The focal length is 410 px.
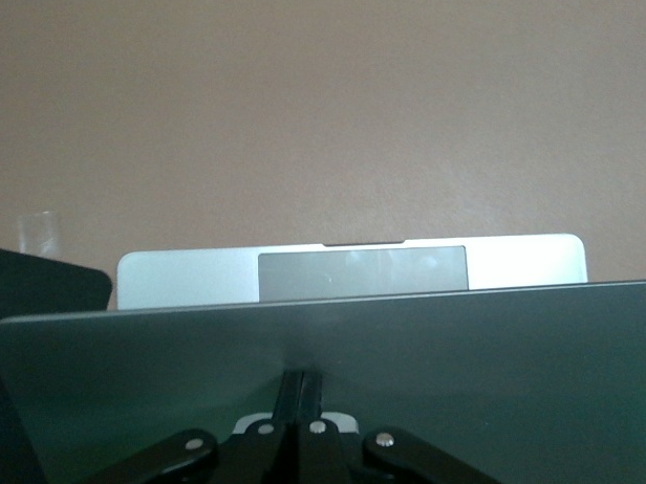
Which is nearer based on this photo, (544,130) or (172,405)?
(172,405)

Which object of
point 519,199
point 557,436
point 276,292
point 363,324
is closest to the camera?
point 363,324

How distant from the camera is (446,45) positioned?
289 mm

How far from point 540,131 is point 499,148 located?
3.5 centimetres

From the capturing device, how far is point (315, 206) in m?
0.267

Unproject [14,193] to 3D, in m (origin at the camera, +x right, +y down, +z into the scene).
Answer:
(-0.191, -0.030, 0.252)

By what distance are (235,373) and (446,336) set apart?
0.249ft

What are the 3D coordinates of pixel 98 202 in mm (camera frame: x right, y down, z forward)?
(-141, -25, 256)

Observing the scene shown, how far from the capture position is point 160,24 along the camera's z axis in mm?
274

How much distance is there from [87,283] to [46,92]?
126 millimetres

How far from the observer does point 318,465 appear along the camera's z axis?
0.305ft

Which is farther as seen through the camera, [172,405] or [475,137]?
[475,137]

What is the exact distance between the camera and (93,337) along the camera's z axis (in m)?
0.138

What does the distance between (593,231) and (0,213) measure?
39.0 centimetres

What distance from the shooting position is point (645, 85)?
29.9 cm

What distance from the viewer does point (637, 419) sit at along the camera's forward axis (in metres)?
0.156

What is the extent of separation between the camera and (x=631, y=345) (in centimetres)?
14.3

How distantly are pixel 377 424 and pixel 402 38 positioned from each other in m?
0.255

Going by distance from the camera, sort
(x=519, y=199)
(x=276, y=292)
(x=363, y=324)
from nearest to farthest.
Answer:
(x=363, y=324) → (x=276, y=292) → (x=519, y=199)

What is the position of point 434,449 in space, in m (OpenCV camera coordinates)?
(0.029, 0.055, 0.105)

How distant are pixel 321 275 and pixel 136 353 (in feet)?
0.435

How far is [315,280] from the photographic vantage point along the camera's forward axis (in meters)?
0.255

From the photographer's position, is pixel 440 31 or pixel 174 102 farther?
pixel 440 31
